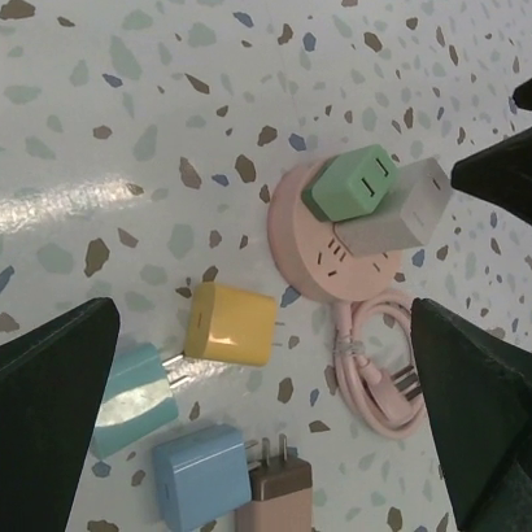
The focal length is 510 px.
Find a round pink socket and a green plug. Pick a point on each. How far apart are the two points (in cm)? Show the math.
Round pink socket: at (314, 262), depth ≈ 31.7 cm
Green plug: at (347, 191), depth ≈ 28.4 cm
Difference across the image ≈ 4.6 cm
Depth difference = 31.7 - 28.4 = 3.3 cm
Straight-line distance = sqrt(difference across the image^2 + depth difference^2) = sqrt(4.6^2 + 3.3^2) = 5.7 cm
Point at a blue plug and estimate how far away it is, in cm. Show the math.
Position in the image: (201, 479)
Opposite edges: (158, 493), (246, 463)
Size in pixels = sqrt((246 - 158)^2 + (493 - 463)^2) = 93 px
True size ≈ 4.8 cm
Depth = focal length * true size / size in pixels = 510 * 4.8 / 93 = 26.3 cm
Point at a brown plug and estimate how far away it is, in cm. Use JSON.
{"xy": [279, 506], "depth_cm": 28.1}
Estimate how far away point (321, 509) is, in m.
0.330
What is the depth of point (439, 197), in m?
0.308
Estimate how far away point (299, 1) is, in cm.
37.8
